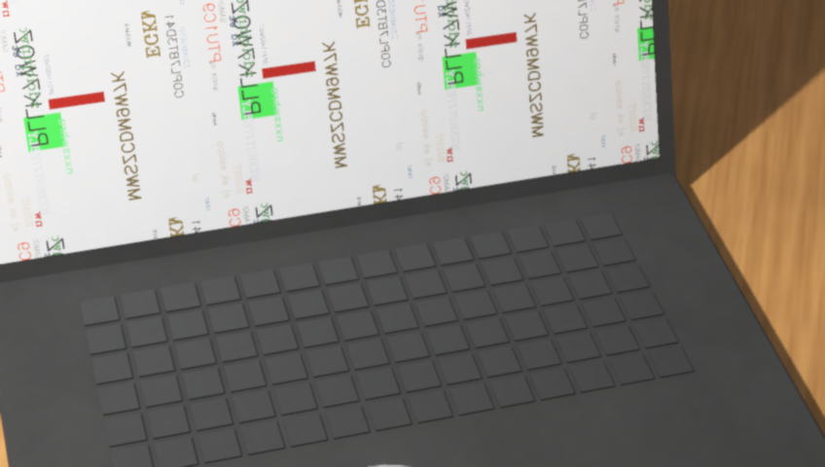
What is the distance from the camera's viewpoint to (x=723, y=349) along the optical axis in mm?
878

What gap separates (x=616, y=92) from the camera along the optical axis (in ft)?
3.12

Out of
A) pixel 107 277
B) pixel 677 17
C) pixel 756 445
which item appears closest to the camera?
pixel 756 445

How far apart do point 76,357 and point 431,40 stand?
22.6 centimetres

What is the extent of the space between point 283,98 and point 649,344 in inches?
8.18

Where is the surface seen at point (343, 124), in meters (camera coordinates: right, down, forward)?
(-0.033, -0.053, 0.918)

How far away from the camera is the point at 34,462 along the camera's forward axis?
0.82m

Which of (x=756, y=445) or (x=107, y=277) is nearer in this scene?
(x=756, y=445)

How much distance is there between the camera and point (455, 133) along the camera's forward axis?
3.065ft

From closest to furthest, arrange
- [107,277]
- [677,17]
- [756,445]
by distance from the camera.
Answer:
[756,445], [107,277], [677,17]

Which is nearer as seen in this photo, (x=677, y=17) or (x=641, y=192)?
(x=641, y=192)

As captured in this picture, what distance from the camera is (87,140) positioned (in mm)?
889

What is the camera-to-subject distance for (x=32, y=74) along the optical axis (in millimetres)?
874

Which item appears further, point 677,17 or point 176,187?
point 677,17

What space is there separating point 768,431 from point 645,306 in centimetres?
9.0

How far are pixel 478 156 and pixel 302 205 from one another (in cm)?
9.1

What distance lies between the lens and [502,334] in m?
0.88

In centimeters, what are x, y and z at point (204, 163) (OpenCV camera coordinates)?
(-9.9, -3.3, 90.6)

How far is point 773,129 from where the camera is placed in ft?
3.34

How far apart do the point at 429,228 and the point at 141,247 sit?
0.14 m

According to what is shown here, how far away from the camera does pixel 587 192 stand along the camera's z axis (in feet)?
3.14

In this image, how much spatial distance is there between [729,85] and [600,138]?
12.6 centimetres

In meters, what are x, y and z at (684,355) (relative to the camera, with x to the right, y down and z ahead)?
(0.125, 0.056, 0.873)
